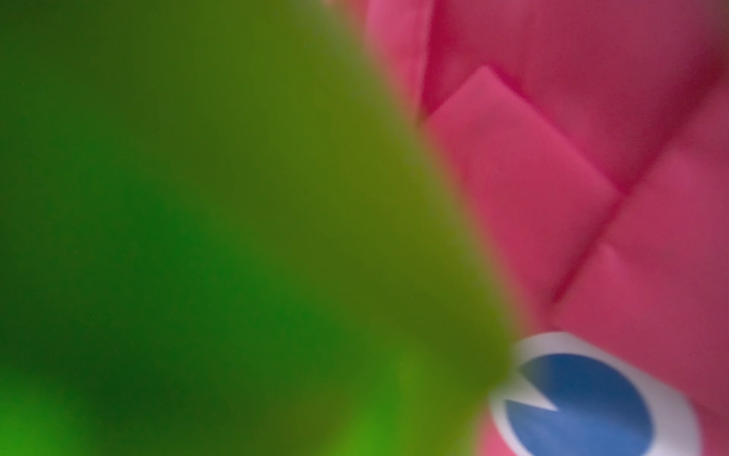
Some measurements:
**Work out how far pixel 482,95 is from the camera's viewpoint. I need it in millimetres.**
69 mm

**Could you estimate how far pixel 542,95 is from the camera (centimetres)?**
6.4 cm

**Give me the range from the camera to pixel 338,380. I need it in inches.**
3.2 in

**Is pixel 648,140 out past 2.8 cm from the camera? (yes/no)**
yes

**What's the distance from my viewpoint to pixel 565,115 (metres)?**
0.063 m

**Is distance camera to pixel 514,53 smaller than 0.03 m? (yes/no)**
no

